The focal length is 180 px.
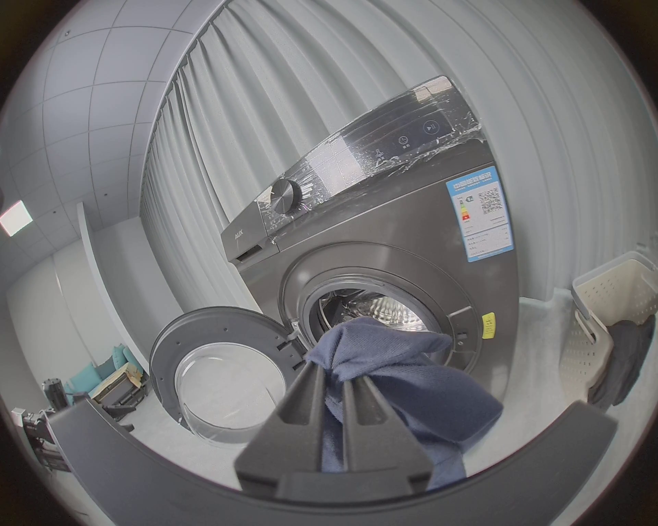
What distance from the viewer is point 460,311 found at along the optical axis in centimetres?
23.7

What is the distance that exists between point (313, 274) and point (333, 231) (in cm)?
11.3

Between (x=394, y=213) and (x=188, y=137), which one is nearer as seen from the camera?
(x=394, y=213)

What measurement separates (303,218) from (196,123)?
157.7 cm

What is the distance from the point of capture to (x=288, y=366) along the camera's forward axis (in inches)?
16.75

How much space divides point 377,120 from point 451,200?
137 millimetres

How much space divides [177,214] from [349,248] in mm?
2194

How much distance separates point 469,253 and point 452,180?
0.319ft

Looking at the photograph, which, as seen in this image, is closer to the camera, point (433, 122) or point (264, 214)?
point (433, 122)

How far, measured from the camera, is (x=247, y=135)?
85.5 centimetres

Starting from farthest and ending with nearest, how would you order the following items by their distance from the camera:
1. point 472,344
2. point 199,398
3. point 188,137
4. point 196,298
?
point 196,298 > point 188,137 > point 199,398 > point 472,344

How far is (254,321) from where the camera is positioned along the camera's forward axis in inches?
15.71

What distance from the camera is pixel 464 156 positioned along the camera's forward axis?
15.7 cm

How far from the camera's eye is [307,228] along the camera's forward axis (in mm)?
298

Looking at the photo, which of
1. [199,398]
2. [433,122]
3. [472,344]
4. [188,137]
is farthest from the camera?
[188,137]

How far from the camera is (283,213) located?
0.947 feet

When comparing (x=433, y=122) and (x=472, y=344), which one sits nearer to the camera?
(x=433, y=122)

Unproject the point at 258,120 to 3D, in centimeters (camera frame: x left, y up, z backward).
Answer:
(38.9, 77.5, -76.9)

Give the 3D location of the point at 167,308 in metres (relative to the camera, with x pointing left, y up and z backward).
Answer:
(3.212, -0.912, -2.709)

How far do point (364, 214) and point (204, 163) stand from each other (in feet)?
4.821

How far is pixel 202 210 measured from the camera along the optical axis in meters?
1.277

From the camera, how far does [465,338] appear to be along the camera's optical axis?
0.248 m

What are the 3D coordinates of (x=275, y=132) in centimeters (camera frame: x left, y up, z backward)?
(28.8, 68.6, -78.9)
